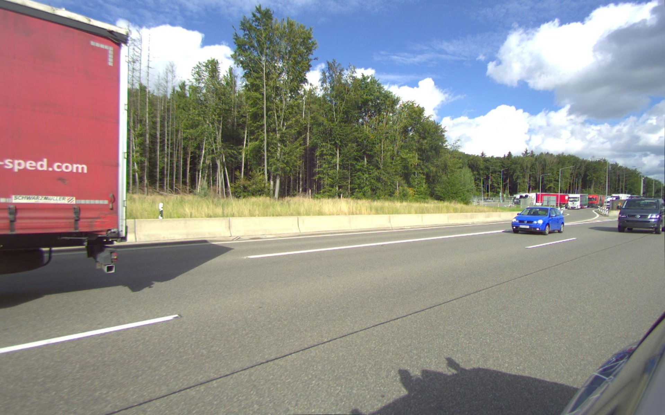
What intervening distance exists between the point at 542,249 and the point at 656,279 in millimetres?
4345

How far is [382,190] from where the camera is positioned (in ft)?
217

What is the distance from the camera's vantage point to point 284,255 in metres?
9.69

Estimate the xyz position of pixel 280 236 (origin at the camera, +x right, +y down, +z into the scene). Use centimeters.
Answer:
(-209, 138, 1499)

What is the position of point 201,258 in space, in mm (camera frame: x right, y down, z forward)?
(-3329, 1398, 9018)

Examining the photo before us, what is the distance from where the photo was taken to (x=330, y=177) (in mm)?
58299

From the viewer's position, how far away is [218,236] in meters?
13.8

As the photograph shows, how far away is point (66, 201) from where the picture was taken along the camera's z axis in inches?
184

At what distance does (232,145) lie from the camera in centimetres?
5999

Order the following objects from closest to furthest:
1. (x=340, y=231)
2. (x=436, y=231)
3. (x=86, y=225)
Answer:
(x=86, y=225) < (x=340, y=231) < (x=436, y=231)

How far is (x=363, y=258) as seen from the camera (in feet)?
30.2

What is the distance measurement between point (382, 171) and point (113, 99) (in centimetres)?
6207

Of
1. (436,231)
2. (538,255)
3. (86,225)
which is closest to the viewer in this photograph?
(86,225)

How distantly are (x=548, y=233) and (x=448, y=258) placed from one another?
11203mm

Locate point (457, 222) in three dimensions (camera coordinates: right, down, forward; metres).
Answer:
(9.59, 1.37, 25.60)

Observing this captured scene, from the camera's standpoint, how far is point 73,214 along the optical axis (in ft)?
15.4

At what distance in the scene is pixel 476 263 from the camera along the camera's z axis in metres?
8.55

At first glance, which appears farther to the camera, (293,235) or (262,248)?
(293,235)

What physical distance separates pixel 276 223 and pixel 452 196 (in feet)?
203

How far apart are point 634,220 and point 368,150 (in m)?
52.2

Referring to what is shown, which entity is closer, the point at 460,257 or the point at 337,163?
the point at 460,257

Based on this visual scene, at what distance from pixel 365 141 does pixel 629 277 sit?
6487 centimetres

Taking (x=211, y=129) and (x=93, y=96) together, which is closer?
(x=93, y=96)
